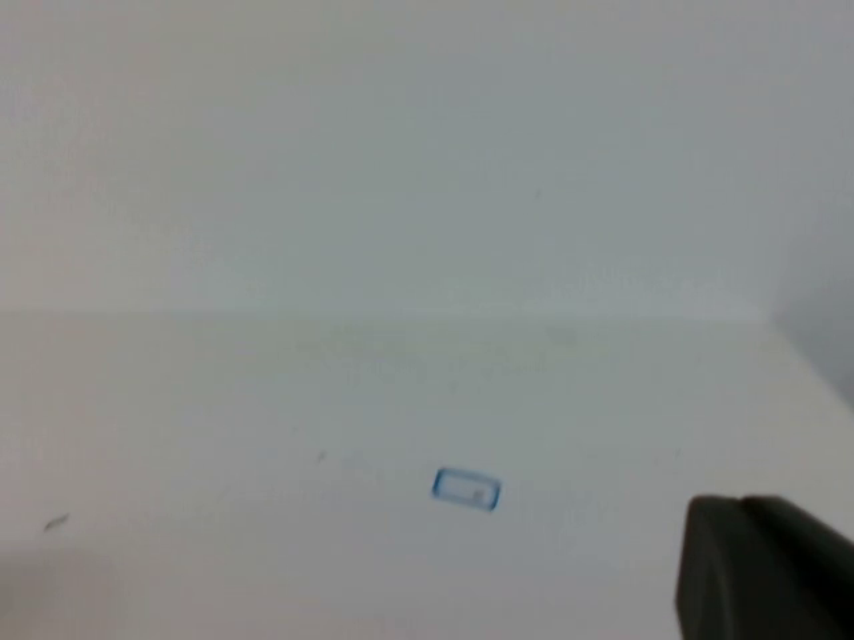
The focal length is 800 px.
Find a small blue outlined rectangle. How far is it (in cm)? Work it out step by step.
Location: (463, 487)
Edge pixels: (435, 480), (497, 496)
Size in the image = sqrt((497 - 435)^2 + (496 - 480)^2) = 64 px
True size: about 3.7 cm
Depth = focal length * true size / size in the image = 800 * 3.7 / 64 = 46.2 cm
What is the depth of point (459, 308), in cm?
61.1
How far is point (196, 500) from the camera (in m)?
0.45
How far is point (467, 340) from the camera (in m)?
0.59
